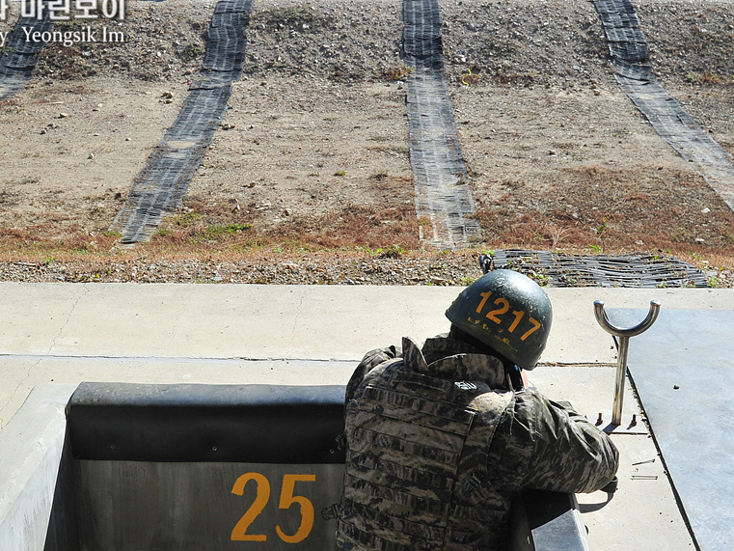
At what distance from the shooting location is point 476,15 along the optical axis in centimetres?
1803

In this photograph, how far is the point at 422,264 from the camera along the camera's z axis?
7882mm

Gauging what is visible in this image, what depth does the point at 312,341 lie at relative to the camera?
19.4 feet

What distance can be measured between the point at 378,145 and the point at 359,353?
786 centimetres

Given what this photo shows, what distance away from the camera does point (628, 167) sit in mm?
11906

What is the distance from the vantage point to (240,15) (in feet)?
60.0

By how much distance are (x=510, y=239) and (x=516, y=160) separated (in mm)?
3192

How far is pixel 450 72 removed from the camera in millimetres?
16363

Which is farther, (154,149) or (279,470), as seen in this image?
(154,149)

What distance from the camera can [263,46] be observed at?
1720 centimetres

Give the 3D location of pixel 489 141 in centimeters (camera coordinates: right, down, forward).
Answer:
(187, -204, 1330)

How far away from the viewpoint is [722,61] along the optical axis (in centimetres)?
1658

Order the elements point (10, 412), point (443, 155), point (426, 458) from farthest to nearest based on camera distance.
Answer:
point (443, 155) > point (10, 412) > point (426, 458)

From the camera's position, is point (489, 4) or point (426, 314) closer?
point (426, 314)

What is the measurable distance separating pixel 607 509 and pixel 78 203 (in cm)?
857

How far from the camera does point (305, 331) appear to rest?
6.06m

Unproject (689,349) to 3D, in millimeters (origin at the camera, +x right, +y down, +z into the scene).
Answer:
(1935, 446, 5278)

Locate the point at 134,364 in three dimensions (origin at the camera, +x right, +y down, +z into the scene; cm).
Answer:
(-147, 56, 553)

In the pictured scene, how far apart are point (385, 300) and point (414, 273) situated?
1.07 meters

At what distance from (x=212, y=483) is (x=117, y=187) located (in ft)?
27.2

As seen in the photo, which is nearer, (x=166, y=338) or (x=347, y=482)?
(x=347, y=482)

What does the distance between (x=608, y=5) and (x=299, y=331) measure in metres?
14.9

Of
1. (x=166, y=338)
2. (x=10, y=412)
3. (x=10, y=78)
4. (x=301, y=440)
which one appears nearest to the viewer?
(x=301, y=440)
